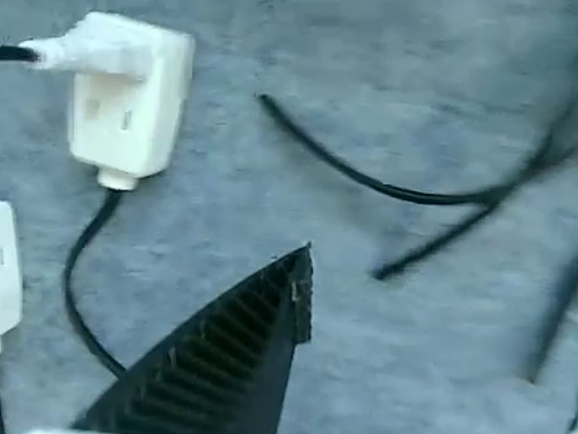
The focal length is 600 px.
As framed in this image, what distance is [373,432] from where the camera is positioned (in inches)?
8.71

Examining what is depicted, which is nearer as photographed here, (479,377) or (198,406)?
(198,406)

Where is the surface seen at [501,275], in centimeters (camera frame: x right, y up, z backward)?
(7.4, -2.0, -20.5)

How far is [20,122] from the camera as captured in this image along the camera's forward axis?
24.4cm

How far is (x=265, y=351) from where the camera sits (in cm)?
10.6

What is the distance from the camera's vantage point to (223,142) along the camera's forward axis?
0.734 feet

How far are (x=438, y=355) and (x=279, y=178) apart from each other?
85 millimetres

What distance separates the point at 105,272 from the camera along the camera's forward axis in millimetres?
239

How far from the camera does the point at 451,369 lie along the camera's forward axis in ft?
0.697

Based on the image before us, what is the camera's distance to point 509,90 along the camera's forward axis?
7.85 inches

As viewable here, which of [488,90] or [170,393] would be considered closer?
[170,393]

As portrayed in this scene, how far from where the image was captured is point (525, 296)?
0.204 meters

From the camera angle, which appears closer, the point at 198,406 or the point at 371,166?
the point at 198,406

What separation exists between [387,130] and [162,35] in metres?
0.085

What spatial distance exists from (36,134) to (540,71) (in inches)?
7.48

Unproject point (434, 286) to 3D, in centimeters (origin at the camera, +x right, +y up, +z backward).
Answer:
(5.2, -2.5, -21.1)

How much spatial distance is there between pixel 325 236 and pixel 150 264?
68mm
